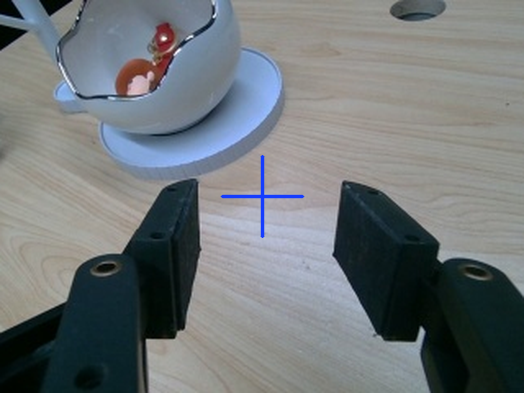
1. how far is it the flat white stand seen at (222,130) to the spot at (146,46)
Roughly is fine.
roughly 5 in
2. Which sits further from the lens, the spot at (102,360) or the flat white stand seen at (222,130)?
the flat white stand seen at (222,130)
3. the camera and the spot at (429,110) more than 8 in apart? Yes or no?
yes
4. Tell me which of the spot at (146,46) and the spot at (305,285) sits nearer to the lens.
the spot at (305,285)
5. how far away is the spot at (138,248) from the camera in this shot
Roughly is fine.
roughly 3 in
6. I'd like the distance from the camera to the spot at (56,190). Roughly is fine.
roughly 12 in
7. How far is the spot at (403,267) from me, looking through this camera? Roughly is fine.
roughly 3 in
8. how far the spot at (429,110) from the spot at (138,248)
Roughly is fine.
roughly 10 in
